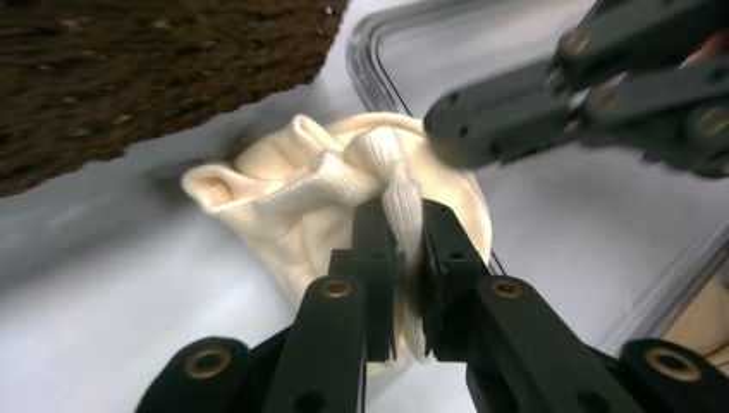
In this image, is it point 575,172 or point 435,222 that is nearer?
point 435,222

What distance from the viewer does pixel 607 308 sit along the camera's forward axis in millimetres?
182

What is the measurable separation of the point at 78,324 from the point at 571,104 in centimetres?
15.4

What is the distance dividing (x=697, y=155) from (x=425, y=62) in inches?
4.78

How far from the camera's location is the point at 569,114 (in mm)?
101

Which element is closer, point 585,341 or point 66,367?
point 66,367

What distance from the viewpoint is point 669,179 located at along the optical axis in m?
0.227

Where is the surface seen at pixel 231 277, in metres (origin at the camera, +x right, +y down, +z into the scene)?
(-0.046, 0.024, 0.127)

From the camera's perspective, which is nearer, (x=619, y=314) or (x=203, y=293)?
(x=203, y=293)

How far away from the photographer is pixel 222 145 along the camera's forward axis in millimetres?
138

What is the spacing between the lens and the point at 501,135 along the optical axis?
0.104 metres

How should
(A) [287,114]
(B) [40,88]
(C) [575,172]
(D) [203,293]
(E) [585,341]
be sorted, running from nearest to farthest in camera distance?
1. (B) [40,88]
2. (D) [203,293]
3. (A) [287,114]
4. (E) [585,341]
5. (C) [575,172]

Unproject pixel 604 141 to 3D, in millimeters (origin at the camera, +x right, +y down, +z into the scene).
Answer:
(65, -18, 101)

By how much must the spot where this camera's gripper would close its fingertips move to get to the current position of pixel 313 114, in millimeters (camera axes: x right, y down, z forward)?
(-31, -46, 41)

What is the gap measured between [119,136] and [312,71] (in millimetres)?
72

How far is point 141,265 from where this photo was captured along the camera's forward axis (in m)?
0.119

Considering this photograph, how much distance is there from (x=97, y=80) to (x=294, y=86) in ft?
0.243

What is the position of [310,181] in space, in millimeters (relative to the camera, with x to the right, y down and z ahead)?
(-13, -6, 86)

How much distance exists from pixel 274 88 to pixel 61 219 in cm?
8.2

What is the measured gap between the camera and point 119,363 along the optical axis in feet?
0.361

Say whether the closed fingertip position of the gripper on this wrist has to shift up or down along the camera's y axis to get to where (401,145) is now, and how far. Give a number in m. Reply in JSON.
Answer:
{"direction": "up", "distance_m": 0.024}

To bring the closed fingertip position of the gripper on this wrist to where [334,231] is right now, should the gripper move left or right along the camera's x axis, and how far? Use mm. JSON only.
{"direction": "left", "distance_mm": 17}

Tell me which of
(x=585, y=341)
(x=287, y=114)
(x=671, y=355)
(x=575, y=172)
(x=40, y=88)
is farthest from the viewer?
(x=575, y=172)

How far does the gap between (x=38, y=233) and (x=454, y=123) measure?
0.128 m

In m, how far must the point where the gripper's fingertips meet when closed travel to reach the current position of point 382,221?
0.027

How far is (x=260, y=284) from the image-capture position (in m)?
0.130

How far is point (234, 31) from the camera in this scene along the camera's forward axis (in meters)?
0.105
